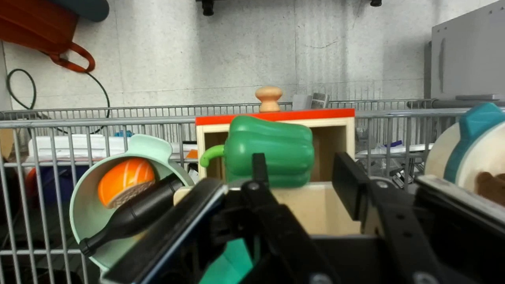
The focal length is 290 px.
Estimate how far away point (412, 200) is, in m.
0.123
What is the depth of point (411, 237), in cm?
8.6
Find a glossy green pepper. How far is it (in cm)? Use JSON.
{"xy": [277, 139], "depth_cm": 18.1}
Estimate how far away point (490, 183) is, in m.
0.288
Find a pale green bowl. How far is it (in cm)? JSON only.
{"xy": [84, 205], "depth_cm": 27.7}
